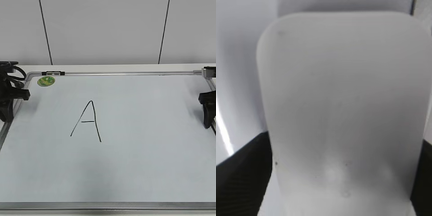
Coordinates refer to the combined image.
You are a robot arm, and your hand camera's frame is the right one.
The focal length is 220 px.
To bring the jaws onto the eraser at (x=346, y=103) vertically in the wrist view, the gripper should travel 36 mm up.
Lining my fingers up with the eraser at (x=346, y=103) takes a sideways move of 4 mm right.
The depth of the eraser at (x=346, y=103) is 87 mm.
